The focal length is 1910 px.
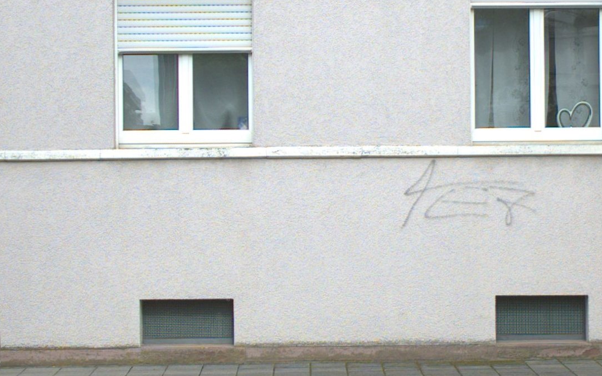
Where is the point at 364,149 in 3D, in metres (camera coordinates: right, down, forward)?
(0.54, -0.33, 16.25)

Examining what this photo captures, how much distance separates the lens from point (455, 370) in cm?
1562

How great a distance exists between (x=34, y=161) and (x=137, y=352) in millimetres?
1835

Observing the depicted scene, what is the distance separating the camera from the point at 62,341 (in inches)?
640

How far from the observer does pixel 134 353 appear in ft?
53.2

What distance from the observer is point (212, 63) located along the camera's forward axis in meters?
16.7

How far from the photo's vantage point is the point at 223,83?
54.9 feet

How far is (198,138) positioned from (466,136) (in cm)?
230

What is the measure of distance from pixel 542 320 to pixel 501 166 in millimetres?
1376

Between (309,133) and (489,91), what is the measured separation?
1.63m

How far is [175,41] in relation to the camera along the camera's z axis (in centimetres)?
1641

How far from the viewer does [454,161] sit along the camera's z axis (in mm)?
16228

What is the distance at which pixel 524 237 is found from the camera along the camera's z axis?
53.2 ft

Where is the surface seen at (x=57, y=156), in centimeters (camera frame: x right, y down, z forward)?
(-207, -27, 1627)

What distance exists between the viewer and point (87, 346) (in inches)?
639

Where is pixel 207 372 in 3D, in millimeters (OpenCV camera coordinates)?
(-774, 1513, 15745)

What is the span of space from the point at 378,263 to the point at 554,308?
1586 mm

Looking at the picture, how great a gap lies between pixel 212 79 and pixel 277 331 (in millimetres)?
2254
